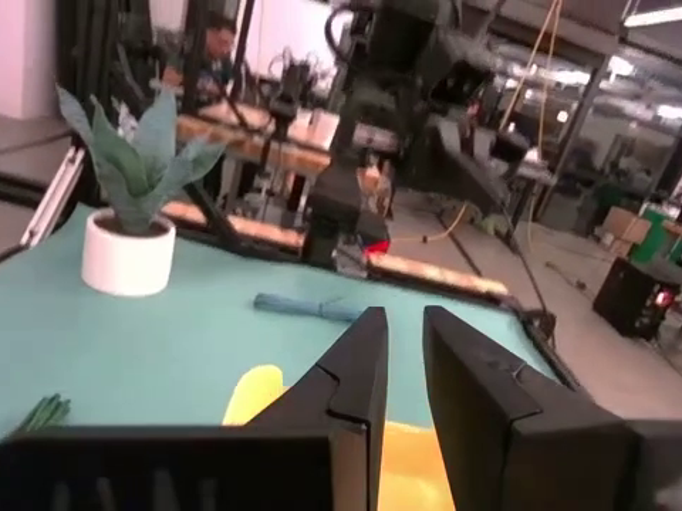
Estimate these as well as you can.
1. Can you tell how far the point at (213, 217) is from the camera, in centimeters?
72.5 cm
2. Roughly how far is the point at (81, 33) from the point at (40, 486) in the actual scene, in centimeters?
72.1 cm
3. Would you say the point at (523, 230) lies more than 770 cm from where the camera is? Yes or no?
no
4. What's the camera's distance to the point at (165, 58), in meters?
2.064 m
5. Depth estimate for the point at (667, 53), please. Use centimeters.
419.7 cm
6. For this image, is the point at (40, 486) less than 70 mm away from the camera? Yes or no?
yes
